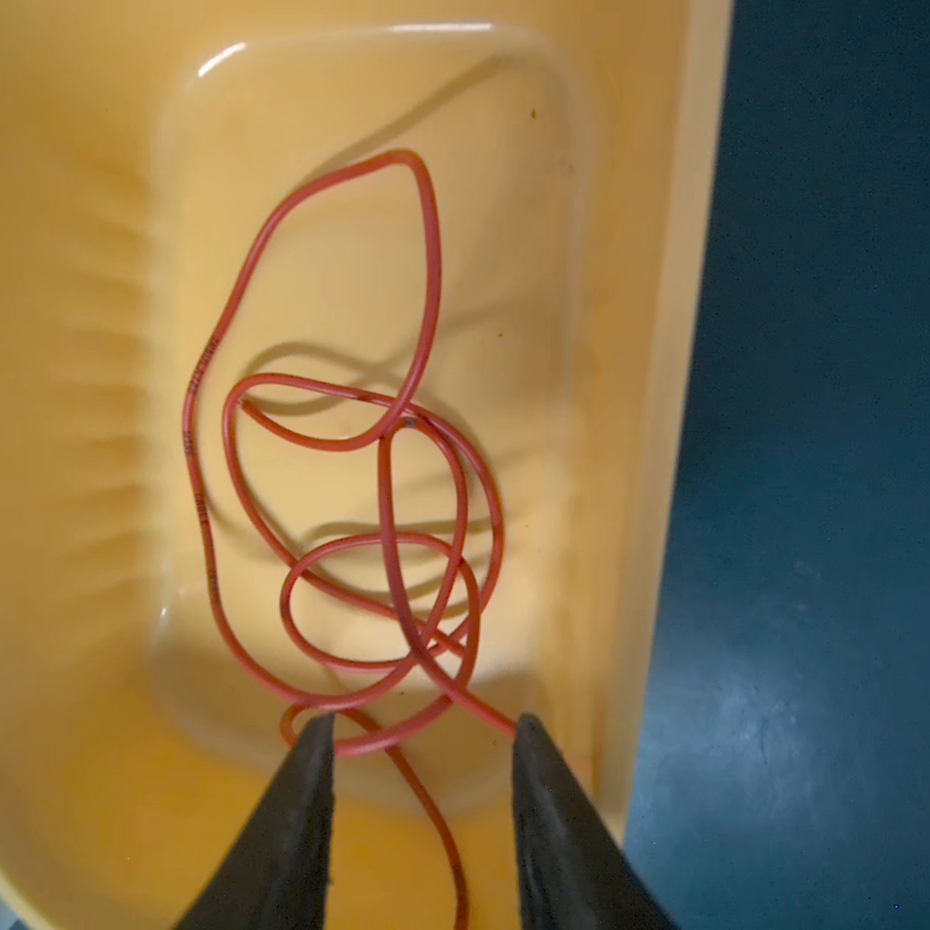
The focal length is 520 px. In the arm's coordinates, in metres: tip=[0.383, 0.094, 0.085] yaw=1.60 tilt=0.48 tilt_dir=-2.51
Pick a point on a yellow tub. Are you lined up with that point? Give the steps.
Yellow tub: pixel (39, 404)
Where the gripper would land: (478, 610)
Offset right in the image ≈ -0.114 m
Offset up in the image ≈ 0.058 m
Image right, in the arm's axes = (cos(yaw), sin(yaw)) = (cos(1.60), sin(1.60)) = (-0.029, 1.000)
Image up, in the arm's axes = (-sin(yaw), cos(yaw)) = (-1.000, -0.029)
Move = offset right × image right + offset up × image up = -0.114 × (-0.029, 1.000) + 0.058 × (-1.000, -0.029) = (-0.055, -0.116) m
Target = tip + move = (0.383, 0.094) + (-0.055, -0.116) = (0.328, -0.022) m
Distance to move = √((-0.055)² + (-0.116)²) = 0.128 m
Lined up (within 0.02 m)? 0.128 ≥ 0.02, so no
